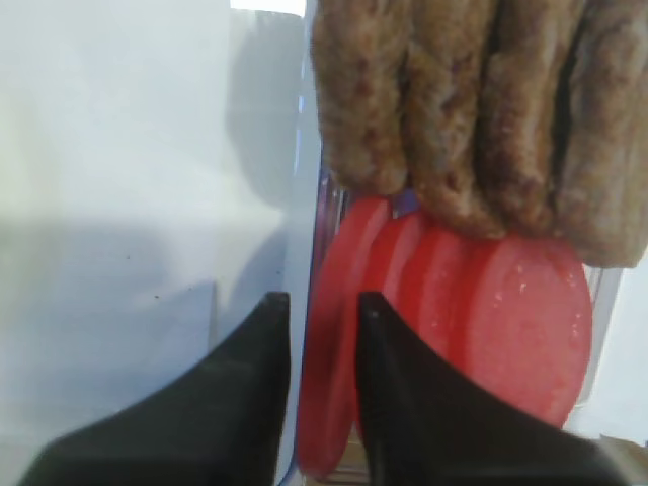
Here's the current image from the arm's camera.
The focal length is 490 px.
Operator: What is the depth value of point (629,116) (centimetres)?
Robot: About 12.2 cm
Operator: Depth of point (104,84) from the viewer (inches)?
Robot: About 6.7 in
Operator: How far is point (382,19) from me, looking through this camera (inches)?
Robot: About 4.0 in
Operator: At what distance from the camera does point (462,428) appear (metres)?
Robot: About 0.061 m
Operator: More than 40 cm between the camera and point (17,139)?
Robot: Nope
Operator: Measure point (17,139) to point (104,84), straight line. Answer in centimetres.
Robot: About 3.5 cm
